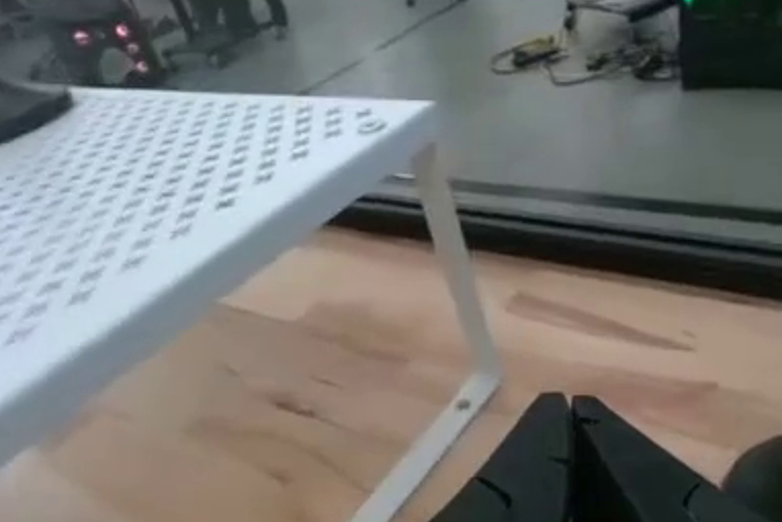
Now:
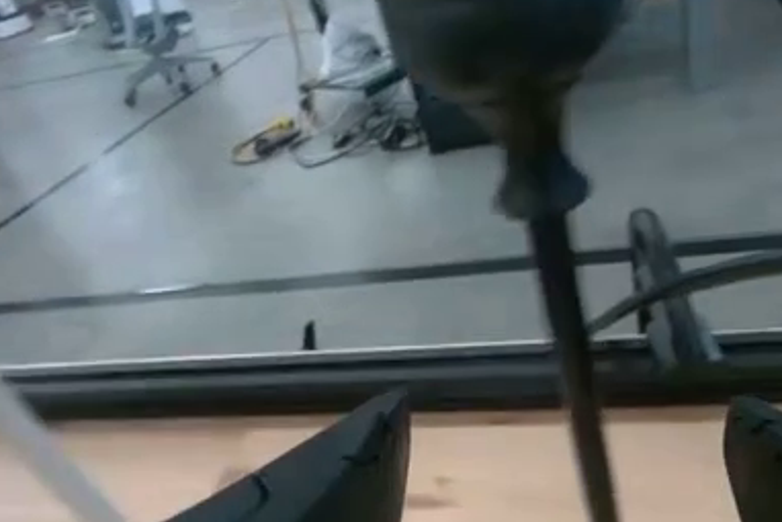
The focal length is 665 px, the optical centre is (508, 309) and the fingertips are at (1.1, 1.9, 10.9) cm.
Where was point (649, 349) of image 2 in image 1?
out of view
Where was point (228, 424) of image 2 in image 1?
[516, 262]
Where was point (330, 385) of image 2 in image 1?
[613, 246]
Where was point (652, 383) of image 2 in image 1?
out of view
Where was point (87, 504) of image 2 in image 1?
[466, 301]
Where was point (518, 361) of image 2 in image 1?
[771, 255]
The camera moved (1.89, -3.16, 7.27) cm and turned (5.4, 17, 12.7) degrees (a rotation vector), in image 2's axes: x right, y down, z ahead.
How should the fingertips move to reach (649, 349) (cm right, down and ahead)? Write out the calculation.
Match in image 1: out of view, so can't triangulate
Depth by eye ≈ 24.8 cm
Right of the camera = (x - centre x) * depth / focal length = (649 - 508) * 24.8 / 665 = 5.3 cm
Down from the camera = (y - centre y) * depth / focal length = (349 - 309) * 24.8 / 665 = 1.5 cm
From the fingertips = (right, down, depth) - fingertips = (5.3, 1.5, 24.8) - (1.1, 1.9, 10.9) = (4.2, -0.4, 13.9) cm
If I closed now, would that point be between the fingertips? no
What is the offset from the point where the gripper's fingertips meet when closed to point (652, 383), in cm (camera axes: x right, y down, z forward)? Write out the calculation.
Match in image 1: out of view, so can't triangulate
Depth by eye ≈ 24.3 cm
Right of the camera = (x - centre x) * depth / focal length = (652 - 508) * 24.3 / 665 = 5.3 cm
Down from the camera = (y - centre y) * depth / focal length = (383 - 309) * 24.3 / 665 = 2.7 cm
From the fingertips = (right, down, depth) - fingertips = (5.3, 2.7, 24.3) - (1.1, 1.9, 10.9) = (4.2, 0.8, 13.4) cm
If I closed now, would that point be between the fingertips? no
